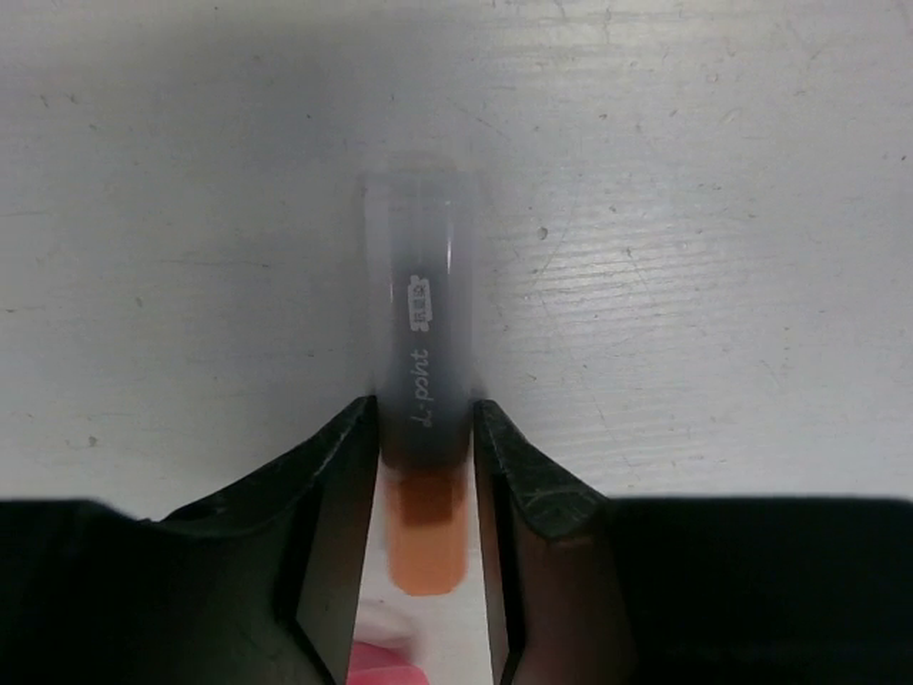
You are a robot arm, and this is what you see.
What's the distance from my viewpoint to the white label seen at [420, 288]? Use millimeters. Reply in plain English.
The depth of the white label seen at [420, 288] is 129 mm.
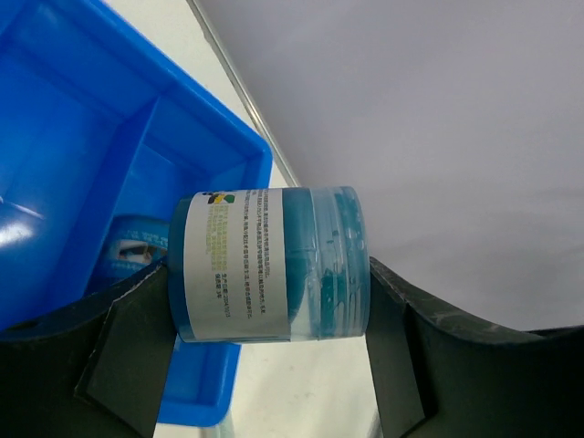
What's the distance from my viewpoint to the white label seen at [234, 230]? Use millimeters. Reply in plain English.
The depth of the white label seen at [234, 230] is 123 mm.
